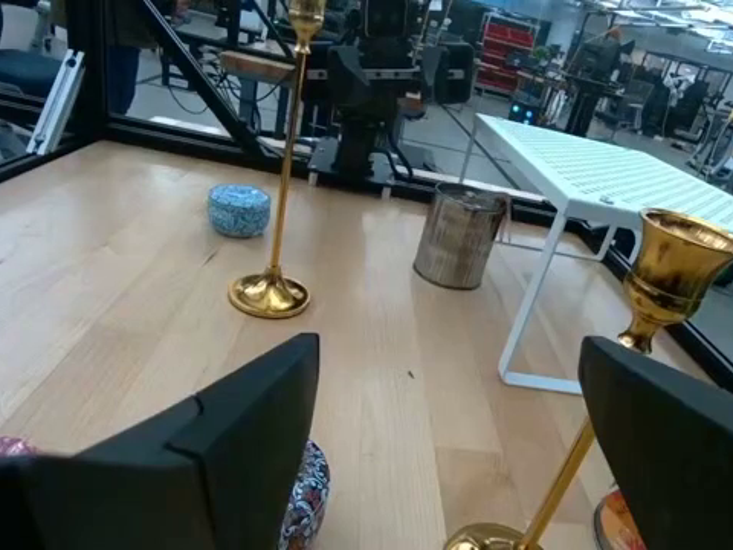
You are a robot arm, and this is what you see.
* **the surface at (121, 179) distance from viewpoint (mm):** 594
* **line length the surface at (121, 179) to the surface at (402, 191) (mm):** 362
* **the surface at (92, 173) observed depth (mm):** 591
